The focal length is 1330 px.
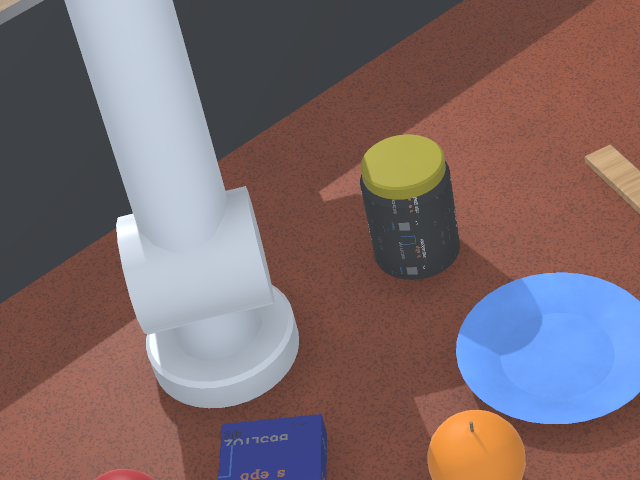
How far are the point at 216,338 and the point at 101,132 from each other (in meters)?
0.321

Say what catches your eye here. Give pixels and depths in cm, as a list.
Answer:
- plate (553, 348): 113.9 cm

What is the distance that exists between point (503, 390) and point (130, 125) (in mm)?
376

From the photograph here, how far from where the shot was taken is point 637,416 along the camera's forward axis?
3.538 feet

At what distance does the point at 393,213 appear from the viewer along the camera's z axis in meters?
1.169

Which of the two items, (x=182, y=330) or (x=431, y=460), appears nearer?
(x=431, y=460)

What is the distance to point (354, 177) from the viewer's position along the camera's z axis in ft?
4.431

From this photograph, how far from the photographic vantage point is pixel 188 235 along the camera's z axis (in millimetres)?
1068

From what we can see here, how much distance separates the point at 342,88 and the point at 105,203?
0.941ft

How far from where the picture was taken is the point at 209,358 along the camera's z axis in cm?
115.4

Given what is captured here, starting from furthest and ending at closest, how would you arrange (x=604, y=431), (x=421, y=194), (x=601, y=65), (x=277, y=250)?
(x=601, y=65) → (x=277, y=250) → (x=421, y=194) → (x=604, y=431)

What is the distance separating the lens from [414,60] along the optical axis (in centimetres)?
147.6

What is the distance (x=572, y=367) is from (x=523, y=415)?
7.3 cm

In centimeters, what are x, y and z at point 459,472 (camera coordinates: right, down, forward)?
(10.4, 17.4, 99.9)

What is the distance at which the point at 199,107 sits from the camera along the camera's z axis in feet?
3.432

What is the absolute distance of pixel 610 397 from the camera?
42.54 inches

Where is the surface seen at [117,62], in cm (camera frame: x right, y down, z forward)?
(-15.0, -13.1, 98.8)

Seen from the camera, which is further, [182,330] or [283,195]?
[283,195]
